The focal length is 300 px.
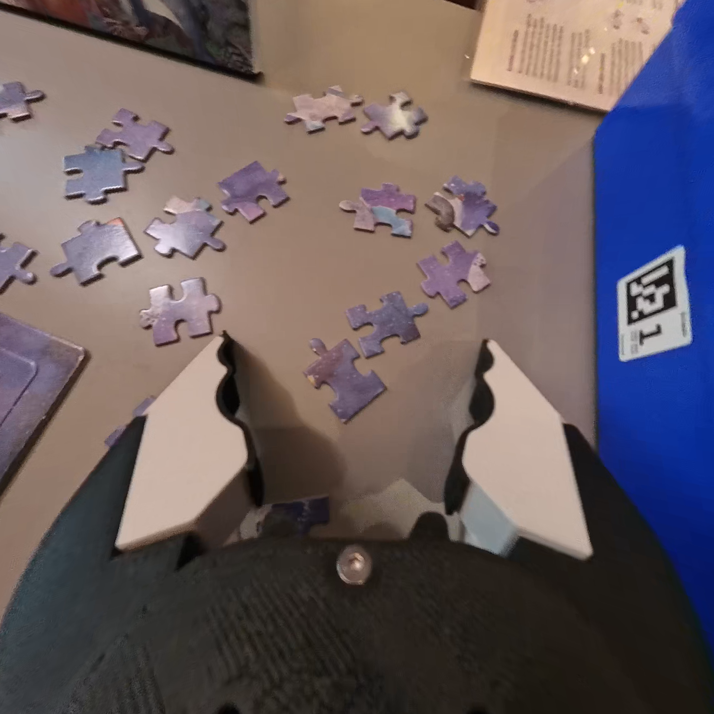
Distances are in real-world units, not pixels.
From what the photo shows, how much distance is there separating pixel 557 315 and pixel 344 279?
0.114 metres

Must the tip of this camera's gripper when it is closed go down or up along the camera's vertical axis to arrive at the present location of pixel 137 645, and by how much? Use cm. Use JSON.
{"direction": "down", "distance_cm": 5.4}

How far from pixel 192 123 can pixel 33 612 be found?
0.742ft

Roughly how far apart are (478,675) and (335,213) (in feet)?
0.589

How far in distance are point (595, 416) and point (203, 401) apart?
17.2cm

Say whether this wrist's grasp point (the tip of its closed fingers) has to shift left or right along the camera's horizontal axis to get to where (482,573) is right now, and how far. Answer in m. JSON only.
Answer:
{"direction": "right", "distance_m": 0.020}

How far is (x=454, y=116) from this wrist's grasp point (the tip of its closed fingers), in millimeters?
153

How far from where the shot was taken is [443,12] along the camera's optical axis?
8.15 inches

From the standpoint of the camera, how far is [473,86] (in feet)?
0.635

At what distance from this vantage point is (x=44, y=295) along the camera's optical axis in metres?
0.149

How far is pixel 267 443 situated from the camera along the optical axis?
0.137 metres

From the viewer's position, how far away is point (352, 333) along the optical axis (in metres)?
0.152

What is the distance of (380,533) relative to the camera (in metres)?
0.130

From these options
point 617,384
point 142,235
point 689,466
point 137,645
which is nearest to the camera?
point 137,645

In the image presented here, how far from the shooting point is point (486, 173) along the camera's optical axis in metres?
0.178

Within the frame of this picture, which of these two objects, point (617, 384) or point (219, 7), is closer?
point (617, 384)

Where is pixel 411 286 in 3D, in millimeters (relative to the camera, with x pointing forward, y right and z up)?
(159, 29, 38)

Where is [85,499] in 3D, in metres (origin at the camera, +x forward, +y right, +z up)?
(0.063, -0.057, -0.030)

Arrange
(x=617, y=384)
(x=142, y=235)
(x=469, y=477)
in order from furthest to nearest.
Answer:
(x=142, y=235)
(x=617, y=384)
(x=469, y=477)

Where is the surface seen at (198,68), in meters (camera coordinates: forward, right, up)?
(0.188, -0.099, 0.181)

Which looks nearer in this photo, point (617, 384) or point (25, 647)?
point (25, 647)

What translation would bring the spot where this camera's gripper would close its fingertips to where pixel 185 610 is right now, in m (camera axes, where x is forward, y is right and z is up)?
(-0.108, -0.026, -0.052)

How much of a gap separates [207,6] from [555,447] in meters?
0.268

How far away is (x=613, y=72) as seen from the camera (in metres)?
0.197

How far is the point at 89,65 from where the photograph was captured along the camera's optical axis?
18.4 centimetres

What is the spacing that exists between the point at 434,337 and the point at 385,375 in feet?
0.106

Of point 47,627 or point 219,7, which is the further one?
point 219,7
